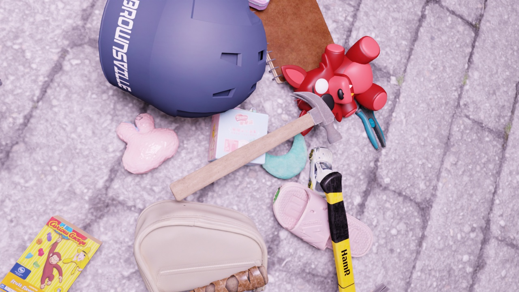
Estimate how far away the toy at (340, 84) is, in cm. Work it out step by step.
Endpoints: (283, 77), (380, 48)
Real span ≈ 20.4 cm
Span in the image = √((380 − 283)² + (77 − 48)²) = 101 px
Focal length ≈ 370 px
Distance from the camera = focal length × real span ÷ span in the image = 370 × 20.4 ÷ 101 = 74.7 cm
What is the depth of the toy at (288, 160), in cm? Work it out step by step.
Endpoints: (262, 167), (304, 141)
Real span ≈ 10.0 cm
Span in the image = √((304 − 262)² + (167 − 141)²) = 49 px
Distance from the camera = focal length × real span ÷ span in the image = 370 × 10.0 ÷ 49 = 75.5 cm
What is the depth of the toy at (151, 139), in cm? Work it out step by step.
Endpoints: (118, 137), (177, 137)
Real span ≈ 10.7 cm
Span in the image = 177 − 118 = 59 px
Distance from the camera = focal length × real span ÷ span in the image = 370 × 10.7 ÷ 59 = 67.1 cm
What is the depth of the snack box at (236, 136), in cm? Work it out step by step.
Endpoints: (210, 133), (267, 133)
Real span ≈ 10.7 cm
Span in the image = 267 − 210 = 57 px
Distance from the camera = focal length × real span ÷ span in the image = 370 × 10.7 ÷ 57 = 69.5 cm
